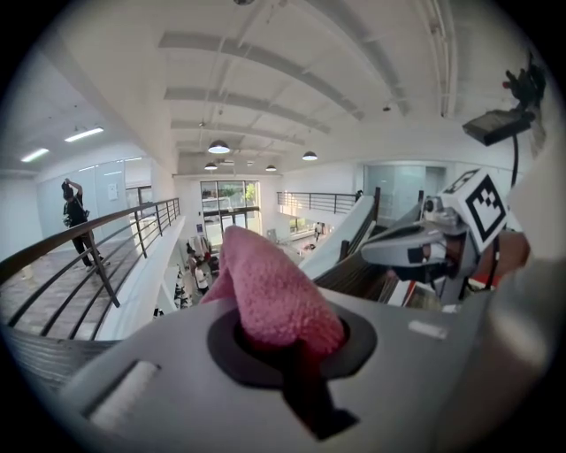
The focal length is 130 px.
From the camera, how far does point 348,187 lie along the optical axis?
482.5cm

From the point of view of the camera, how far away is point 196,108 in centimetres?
261.1

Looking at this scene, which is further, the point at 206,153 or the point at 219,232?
the point at 219,232

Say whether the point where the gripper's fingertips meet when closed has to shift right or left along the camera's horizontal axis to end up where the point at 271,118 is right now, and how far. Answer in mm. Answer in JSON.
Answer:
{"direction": "left", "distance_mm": 401}

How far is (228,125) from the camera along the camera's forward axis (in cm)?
382.4

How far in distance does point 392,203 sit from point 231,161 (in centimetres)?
717.6

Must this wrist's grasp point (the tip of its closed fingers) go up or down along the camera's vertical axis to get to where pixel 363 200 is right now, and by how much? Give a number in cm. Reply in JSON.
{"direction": "up", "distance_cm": 63.4}

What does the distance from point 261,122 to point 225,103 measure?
1.673 meters

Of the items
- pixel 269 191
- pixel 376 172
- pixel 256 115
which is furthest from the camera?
pixel 269 191

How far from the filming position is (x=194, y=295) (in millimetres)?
3979

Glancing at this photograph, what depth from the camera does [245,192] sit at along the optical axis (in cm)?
774.3

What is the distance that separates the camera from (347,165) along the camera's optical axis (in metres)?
4.697

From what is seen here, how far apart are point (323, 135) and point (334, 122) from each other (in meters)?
0.884

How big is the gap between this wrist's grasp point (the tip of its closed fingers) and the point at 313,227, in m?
8.851

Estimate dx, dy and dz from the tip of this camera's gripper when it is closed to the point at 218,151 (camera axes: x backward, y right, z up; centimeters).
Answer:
(-278.7, -161.6, 176.3)

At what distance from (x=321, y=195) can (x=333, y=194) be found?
2.255 feet

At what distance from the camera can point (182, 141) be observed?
414.4 cm

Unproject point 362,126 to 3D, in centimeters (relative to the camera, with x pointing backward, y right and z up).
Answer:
(-361.8, 268.8, 321.7)

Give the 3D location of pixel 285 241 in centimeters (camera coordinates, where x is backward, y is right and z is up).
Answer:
(-914.6, 10.0, -148.8)

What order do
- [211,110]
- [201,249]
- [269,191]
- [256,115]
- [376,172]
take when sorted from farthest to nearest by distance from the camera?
[269,191]
[201,249]
[376,172]
[256,115]
[211,110]

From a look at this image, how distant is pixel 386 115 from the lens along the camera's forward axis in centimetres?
289.0

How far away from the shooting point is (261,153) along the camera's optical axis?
257.21 inches

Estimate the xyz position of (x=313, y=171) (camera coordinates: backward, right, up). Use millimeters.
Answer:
(-6023, 1411, 2348)

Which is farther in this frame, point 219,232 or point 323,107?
point 219,232

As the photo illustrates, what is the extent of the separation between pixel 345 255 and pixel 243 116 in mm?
5002

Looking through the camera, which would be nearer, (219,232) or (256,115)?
(256,115)

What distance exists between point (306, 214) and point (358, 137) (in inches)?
164.18
